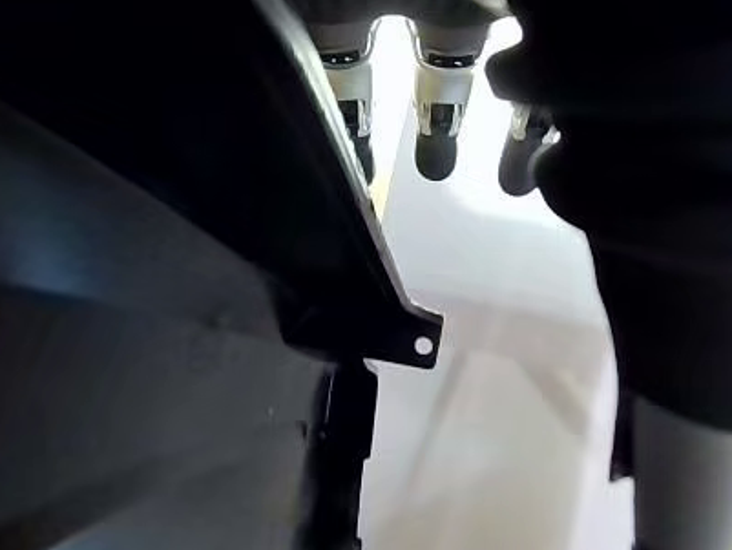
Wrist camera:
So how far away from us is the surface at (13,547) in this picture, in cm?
8.6 cm.
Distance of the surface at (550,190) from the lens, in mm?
78 mm.
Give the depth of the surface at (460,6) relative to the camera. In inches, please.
3.9 in.
